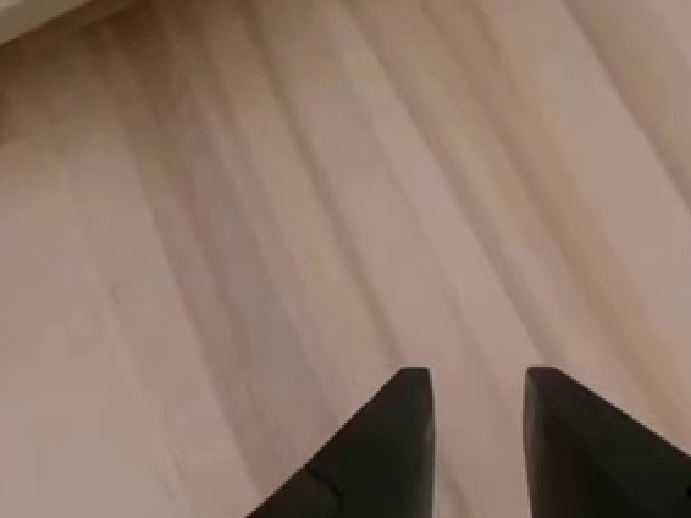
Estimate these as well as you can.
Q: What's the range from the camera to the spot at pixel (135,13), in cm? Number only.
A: 26.1
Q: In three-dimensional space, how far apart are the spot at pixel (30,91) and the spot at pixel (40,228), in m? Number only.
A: 0.046
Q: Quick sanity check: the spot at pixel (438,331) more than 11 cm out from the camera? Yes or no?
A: Yes
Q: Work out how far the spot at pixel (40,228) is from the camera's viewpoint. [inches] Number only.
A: 9.9
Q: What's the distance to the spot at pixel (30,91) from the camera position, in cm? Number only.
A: 26.1
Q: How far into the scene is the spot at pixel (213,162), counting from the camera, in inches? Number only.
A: 9.7
